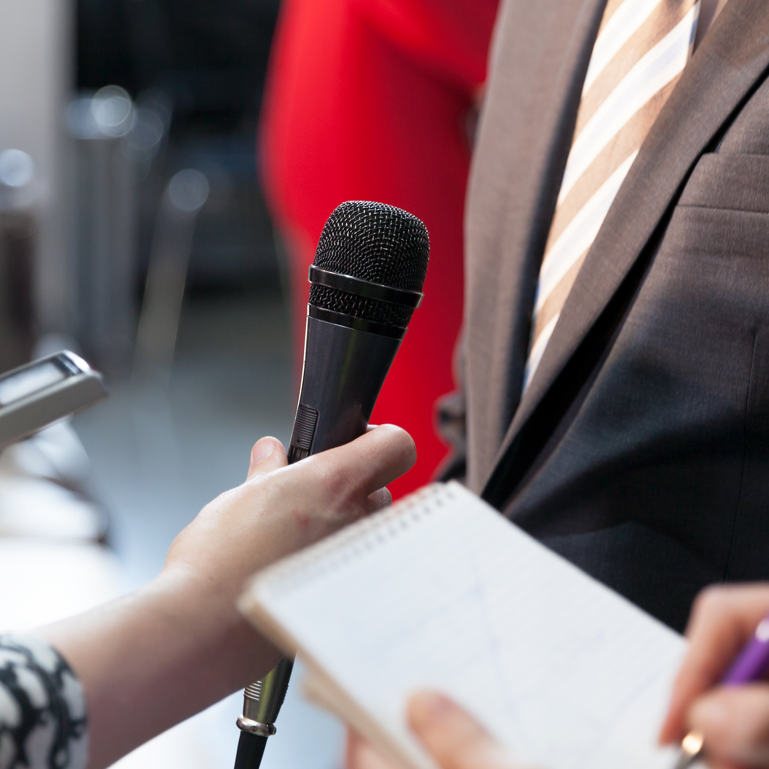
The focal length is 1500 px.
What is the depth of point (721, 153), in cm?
66.4
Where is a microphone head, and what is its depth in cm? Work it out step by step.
Pixel: (371, 259)
Endpoints: (363, 319), (378, 203)
Apparent span = √((378 - 363)² + (319 - 203)²) = 117 px
True span ≈ 4.7 cm
Depth = focal length × true span / apparent span = 1500 × 4.7 / 117 = 60.3 cm
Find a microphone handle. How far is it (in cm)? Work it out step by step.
Pixel: (318, 431)
Endpoints: (247, 766), (352, 329)
Apparent span = √((352 - 247)² + (766 - 329)²) = 449 px
True span ≈ 17.9 cm
Depth = focal length × true span / apparent span = 1500 × 17.9 / 449 = 59.8 cm
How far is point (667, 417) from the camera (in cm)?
68.1
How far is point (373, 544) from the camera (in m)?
0.480
